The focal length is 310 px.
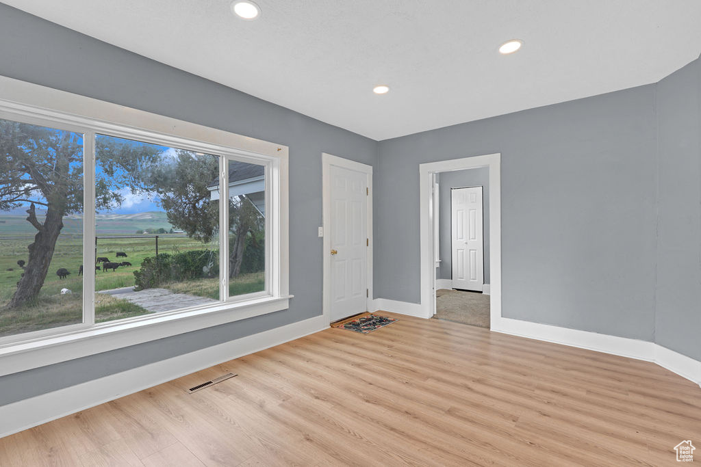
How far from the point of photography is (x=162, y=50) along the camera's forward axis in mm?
2410

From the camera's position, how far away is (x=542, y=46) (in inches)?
93.2

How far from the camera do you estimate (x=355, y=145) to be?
4.55 m

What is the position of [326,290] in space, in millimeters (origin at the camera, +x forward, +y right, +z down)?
(4004, -304, 731)

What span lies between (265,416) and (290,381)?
0.49 meters

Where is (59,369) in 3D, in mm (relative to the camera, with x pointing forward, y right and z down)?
(2082, -1950, 912)

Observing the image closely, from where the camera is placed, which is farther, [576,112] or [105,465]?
[576,112]

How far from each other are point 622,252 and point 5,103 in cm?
511

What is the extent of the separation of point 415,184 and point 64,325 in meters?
4.06

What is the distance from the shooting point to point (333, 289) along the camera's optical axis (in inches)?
165

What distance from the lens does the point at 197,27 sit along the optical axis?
2135 millimetres

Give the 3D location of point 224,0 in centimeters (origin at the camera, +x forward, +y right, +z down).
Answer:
(189, -76, -142)

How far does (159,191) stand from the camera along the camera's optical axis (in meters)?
2.75

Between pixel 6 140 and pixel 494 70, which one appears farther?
pixel 494 70

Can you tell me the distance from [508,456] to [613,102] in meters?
3.45

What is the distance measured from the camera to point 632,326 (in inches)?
121

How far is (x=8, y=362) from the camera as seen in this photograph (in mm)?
1898

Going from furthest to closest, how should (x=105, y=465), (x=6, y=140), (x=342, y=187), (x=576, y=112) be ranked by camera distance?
(x=342, y=187), (x=576, y=112), (x=6, y=140), (x=105, y=465)

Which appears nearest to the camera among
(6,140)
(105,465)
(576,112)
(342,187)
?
(105,465)

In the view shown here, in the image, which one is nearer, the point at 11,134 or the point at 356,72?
the point at 11,134

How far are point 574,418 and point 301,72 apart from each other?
3.33 m

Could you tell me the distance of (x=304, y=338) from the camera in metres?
3.65

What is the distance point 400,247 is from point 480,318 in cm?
150
